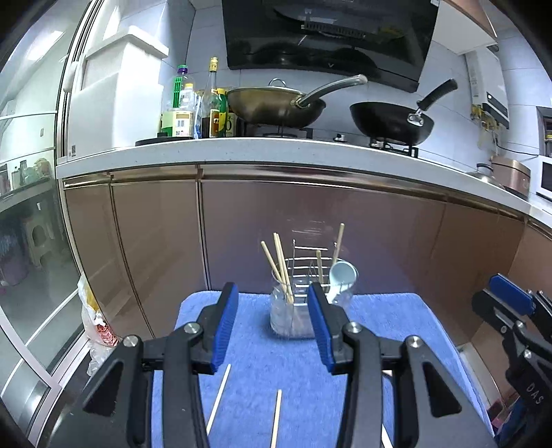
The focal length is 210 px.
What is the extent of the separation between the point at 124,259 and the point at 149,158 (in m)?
0.300

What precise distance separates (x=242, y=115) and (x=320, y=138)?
0.412 meters

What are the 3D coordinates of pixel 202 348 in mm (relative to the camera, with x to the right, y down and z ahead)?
(-26, 43, 67)

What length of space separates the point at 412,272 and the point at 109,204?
2.614ft

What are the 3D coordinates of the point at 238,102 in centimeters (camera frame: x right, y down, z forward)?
(-10.4, -38.4, 53.5)

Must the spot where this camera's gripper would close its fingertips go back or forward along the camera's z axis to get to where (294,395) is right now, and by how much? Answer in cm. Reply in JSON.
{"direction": "forward", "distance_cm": 11.7}

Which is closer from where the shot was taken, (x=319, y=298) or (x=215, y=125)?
(x=319, y=298)

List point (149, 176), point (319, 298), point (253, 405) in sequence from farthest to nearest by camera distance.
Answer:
1. point (149, 176)
2. point (253, 405)
3. point (319, 298)

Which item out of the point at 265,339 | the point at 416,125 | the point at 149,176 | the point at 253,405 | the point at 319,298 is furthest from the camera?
the point at 416,125

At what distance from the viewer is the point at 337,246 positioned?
1.167 ft

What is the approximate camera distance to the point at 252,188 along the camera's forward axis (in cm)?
39.3

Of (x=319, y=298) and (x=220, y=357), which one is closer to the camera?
(x=220, y=357)

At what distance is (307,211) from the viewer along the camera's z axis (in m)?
0.405

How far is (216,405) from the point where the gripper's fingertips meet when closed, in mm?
247

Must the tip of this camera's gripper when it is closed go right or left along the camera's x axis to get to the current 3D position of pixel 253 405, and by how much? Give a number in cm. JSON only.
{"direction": "left", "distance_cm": 2.8}

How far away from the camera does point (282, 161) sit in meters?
0.364

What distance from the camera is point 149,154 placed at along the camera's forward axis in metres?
0.366

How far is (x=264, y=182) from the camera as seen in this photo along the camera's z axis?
38.8cm

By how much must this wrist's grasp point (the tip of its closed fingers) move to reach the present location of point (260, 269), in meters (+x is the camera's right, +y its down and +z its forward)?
(-0.027, 0.047, 0.330)

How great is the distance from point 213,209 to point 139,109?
376mm

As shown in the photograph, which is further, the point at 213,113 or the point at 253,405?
the point at 213,113

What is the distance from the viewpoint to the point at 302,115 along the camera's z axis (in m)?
0.549

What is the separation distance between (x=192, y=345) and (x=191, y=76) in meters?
1.109

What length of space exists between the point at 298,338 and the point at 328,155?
1.117 ft

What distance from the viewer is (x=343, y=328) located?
0.247ft

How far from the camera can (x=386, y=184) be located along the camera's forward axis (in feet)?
1.223

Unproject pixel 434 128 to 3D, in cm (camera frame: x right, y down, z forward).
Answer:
(84.0, -54.3, 76.5)
